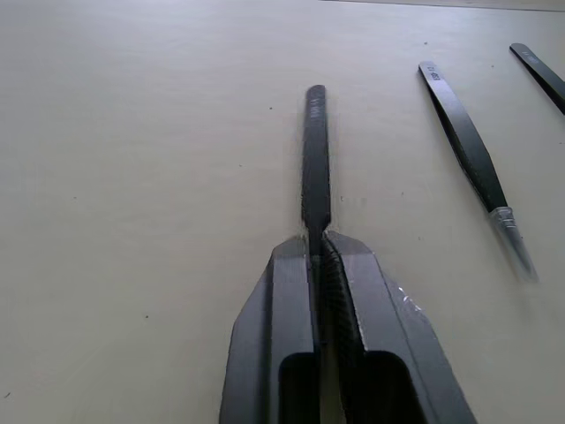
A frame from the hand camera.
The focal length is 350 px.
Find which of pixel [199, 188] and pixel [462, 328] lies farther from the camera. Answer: Pixel [199, 188].
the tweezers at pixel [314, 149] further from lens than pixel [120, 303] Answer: Yes.
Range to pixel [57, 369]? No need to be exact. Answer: 8 cm.
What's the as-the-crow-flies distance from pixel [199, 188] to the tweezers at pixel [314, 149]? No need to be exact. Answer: 4 cm.
